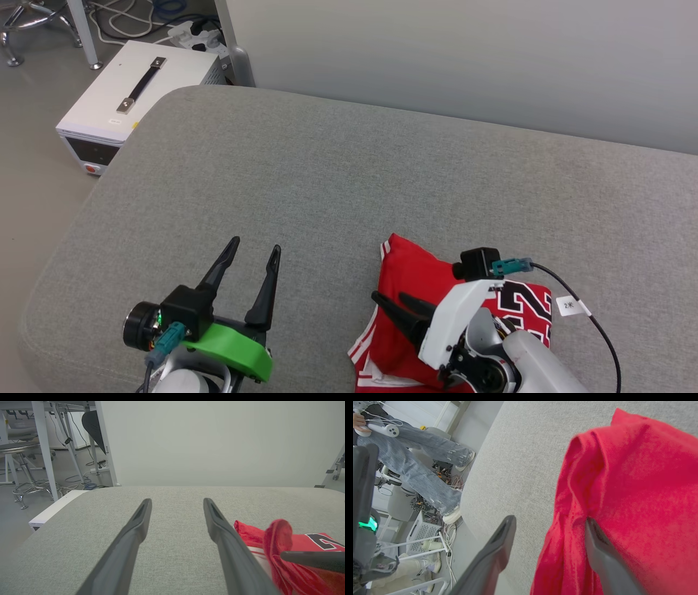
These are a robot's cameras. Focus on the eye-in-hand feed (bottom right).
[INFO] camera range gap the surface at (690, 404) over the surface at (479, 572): 5 cm
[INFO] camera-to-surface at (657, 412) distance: 13 cm
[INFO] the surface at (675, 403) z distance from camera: 13 cm
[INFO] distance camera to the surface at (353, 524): 15 cm
